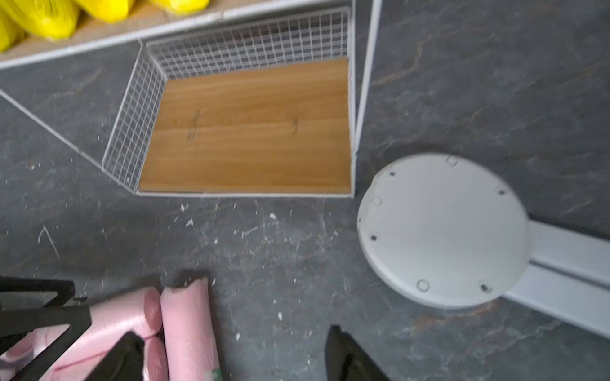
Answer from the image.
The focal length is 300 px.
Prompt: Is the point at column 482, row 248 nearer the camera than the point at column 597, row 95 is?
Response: Yes

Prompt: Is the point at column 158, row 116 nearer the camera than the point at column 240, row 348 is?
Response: No

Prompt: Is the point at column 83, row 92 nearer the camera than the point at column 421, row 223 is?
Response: No

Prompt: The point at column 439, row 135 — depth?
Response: Roughly 378 mm from the viewpoint.

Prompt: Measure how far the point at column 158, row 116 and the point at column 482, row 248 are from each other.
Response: 416 mm

